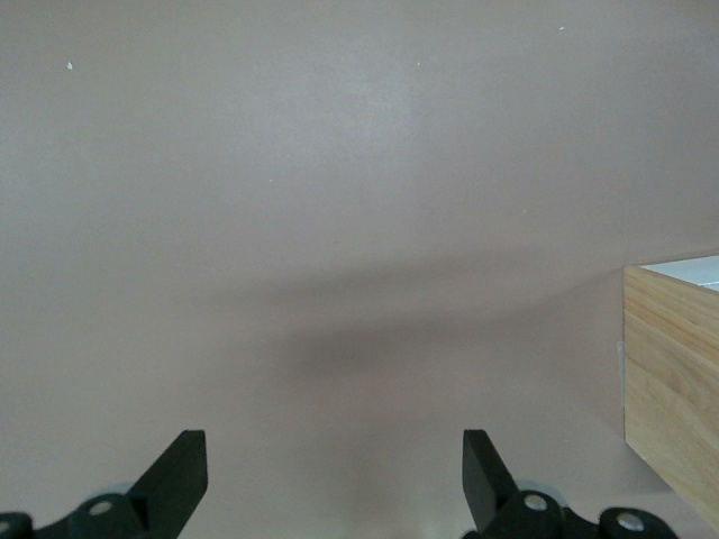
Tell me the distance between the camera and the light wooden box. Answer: about 477 mm
